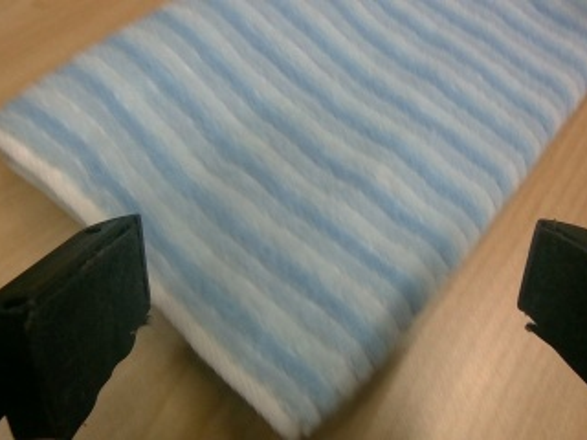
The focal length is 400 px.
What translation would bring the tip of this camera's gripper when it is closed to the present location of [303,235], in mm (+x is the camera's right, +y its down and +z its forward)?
(-8, -3, 5)

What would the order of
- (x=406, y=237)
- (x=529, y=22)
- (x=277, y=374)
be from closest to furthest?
(x=277, y=374), (x=406, y=237), (x=529, y=22)

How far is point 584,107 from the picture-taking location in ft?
0.58

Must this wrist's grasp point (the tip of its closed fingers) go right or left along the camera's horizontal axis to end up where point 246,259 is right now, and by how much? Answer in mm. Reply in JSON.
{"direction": "left", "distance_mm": 24}

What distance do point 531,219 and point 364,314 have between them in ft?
0.28

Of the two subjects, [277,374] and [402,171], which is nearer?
[277,374]

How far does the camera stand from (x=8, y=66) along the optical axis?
0.499 feet

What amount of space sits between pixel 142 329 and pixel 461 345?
0.10 metres

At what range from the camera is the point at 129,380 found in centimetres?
11.3

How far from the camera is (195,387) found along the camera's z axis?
11.4cm

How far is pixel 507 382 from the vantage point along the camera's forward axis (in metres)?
0.12

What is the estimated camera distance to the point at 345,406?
4.59 inches

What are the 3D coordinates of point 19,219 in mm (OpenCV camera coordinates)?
(-89, 0, 129)

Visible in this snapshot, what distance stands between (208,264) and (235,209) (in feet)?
0.06

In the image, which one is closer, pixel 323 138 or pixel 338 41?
pixel 323 138

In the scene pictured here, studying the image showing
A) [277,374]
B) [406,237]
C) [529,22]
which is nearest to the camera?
[277,374]

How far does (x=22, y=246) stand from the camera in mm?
125

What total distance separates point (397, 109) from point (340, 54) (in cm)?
3.3

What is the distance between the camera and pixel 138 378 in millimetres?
114

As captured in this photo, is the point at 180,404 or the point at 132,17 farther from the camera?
the point at 132,17

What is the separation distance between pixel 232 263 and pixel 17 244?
0.07 meters

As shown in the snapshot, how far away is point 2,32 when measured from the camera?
158mm

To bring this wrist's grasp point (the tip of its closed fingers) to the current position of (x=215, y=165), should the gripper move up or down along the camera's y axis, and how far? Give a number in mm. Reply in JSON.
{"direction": "up", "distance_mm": 25}

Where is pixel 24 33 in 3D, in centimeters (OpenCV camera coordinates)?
(-10.8, -7.5, 15.9)

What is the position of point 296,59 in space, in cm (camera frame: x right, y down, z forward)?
(0.1, -6.1, 15.2)

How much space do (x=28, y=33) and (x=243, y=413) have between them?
0.17 metres

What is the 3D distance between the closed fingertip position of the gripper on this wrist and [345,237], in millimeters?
8
